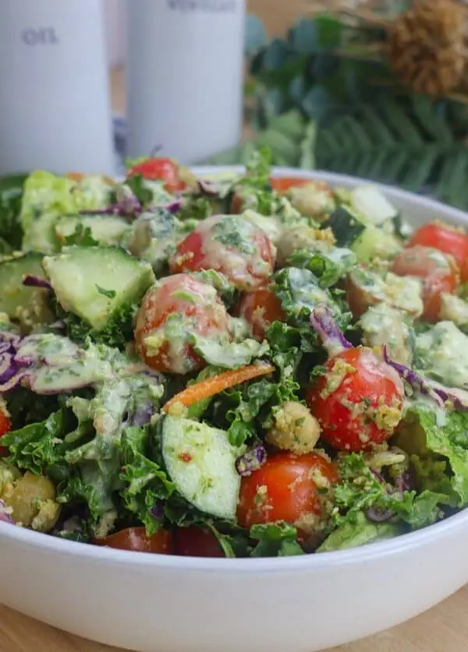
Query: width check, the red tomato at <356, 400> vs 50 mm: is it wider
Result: no
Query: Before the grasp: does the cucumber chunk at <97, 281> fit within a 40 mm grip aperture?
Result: yes
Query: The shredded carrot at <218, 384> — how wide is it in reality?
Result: 4 mm
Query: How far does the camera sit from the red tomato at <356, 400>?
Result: 310 mm
